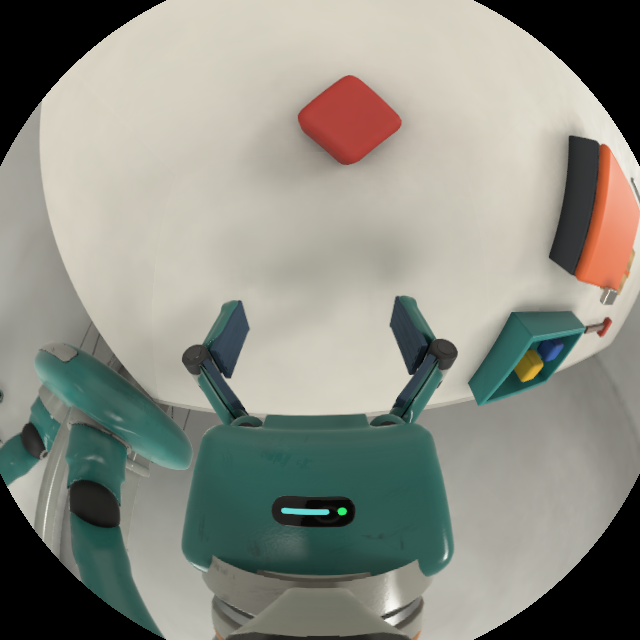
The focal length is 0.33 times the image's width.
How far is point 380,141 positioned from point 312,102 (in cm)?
3.8

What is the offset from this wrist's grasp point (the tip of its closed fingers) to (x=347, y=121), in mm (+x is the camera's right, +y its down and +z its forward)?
(13, -86, -69)

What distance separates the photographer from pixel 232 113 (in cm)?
8.1

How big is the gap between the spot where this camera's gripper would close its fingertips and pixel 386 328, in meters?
0.09

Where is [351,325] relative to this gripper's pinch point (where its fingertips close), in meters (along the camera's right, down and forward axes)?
(0.029, 0.010, 0.055)

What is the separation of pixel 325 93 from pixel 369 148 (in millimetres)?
36

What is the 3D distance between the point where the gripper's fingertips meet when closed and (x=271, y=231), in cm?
6.5

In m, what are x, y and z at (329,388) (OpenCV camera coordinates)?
(0.012, 0.085, 0.257)

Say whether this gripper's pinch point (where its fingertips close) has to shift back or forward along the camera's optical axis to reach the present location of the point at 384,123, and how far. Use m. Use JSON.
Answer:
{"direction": "back", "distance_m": 0.070}

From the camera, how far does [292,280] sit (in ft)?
0.53

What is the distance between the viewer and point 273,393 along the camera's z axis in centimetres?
26.6

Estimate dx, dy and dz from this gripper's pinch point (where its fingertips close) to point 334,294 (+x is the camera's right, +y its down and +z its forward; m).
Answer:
(0.013, -0.015, 0.035)

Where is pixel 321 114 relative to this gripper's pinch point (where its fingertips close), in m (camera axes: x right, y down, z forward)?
(0.002, -0.088, -0.071)

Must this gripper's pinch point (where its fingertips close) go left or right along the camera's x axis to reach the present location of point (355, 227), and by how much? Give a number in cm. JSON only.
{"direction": "right", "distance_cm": 2.5}

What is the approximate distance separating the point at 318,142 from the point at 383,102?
42 millimetres

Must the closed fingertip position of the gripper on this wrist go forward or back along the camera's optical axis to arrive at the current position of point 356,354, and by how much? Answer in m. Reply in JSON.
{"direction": "forward", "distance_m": 0.080}

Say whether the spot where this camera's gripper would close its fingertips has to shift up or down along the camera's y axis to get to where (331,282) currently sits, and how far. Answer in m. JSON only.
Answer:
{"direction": "up", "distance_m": 0.024}

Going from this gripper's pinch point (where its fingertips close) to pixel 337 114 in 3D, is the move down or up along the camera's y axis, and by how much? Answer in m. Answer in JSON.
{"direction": "up", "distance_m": 0.089}

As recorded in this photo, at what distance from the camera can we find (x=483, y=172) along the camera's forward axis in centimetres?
9.9

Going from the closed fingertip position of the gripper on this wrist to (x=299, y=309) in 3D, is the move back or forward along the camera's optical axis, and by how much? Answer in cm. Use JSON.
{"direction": "forward", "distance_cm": 4.4}
